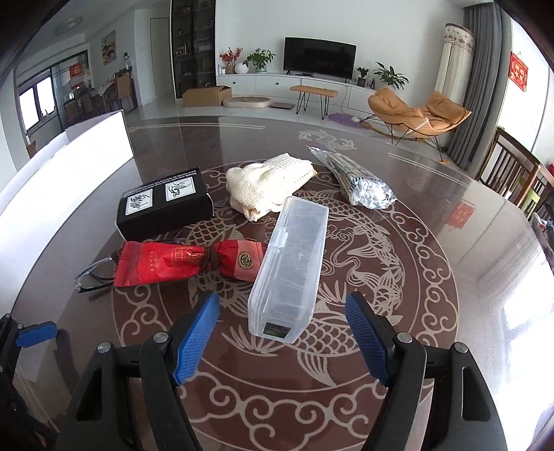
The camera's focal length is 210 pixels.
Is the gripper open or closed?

The gripper is open.

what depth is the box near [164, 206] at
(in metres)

From the lens, the box near [164, 206] is about 0.181 m away.

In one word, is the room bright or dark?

Bright

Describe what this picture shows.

Black gripper fingers with blue tips reach over a dark patterned table holding a grey block, a red wrapped item, a black box, a crumpled cream item and a silver packet, with a living room behind.

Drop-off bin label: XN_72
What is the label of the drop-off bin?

The label is XN_72

